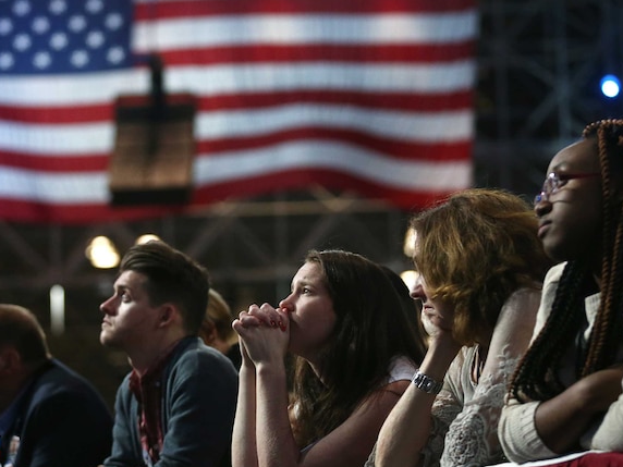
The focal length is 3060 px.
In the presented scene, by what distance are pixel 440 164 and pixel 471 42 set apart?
91 centimetres

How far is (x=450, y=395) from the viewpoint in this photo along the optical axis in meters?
5.92

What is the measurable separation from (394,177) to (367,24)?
1.31 metres

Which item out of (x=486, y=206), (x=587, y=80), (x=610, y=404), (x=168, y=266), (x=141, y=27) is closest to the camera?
(x=610, y=404)

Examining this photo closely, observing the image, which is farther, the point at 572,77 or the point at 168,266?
the point at 572,77

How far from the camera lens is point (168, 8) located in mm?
23353

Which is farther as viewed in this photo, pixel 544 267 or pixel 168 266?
pixel 168 266

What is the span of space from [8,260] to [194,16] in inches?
431

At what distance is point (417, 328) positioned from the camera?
22.1 ft

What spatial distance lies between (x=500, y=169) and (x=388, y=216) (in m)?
2.29

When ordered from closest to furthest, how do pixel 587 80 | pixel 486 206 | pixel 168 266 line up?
pixel 486 206 → pixel 168 266 → pixel 587 80

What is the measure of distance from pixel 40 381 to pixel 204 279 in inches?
31.0

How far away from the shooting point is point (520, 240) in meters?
5.63

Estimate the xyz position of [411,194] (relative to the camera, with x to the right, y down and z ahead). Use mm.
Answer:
(716, -282, 21995)

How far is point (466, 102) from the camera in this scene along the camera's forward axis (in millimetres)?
22247

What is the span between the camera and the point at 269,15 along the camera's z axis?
2302 centimetres

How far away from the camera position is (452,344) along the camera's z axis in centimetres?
562

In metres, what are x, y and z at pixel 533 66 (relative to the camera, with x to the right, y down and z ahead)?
(2.26, -1.70, 31.17)

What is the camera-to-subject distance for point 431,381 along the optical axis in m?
5.55

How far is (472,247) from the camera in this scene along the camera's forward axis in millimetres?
5520

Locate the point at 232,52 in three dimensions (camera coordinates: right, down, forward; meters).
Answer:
(-0.60, -1.37, 23.17)

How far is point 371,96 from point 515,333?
668 inches

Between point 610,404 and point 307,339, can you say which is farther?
point 307,339
